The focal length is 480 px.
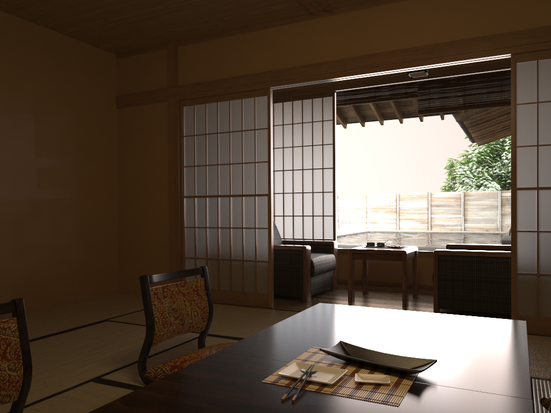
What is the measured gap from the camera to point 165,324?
2.42 metres

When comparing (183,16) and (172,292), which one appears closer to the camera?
(172,292)

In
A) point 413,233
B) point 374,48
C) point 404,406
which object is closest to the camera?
point 404,406

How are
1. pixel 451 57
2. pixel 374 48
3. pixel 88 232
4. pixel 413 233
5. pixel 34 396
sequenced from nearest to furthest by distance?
pixel 34 396 < pixel 451 57 < pixel 374 48 < pixel 88 232 < pixel 413 233

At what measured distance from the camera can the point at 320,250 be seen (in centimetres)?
515

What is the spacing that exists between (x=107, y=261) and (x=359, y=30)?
3.25 metres

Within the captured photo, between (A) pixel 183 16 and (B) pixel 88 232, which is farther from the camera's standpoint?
(B) pixel 88 232

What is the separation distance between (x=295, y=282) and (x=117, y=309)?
1620mm

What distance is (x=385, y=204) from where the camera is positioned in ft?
37.9

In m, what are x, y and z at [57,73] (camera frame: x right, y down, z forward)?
(-1.99, -1.30, 4.35)

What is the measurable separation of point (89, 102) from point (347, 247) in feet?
11.6

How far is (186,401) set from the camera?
126 centimetres

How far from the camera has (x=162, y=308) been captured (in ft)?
7.94

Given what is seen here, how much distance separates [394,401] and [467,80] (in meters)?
4.61

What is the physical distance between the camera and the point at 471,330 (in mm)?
1970

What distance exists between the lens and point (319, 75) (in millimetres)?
3957

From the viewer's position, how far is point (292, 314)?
3.93m

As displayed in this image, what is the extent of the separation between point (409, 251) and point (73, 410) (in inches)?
123

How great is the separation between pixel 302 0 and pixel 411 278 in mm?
3134

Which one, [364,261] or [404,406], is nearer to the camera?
[404,406]

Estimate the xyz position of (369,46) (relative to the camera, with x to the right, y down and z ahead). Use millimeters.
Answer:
(745, -1339, 3766)

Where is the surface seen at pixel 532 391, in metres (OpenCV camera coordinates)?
(1.21, 0.82, 2.24)

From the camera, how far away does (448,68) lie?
16.7 ft
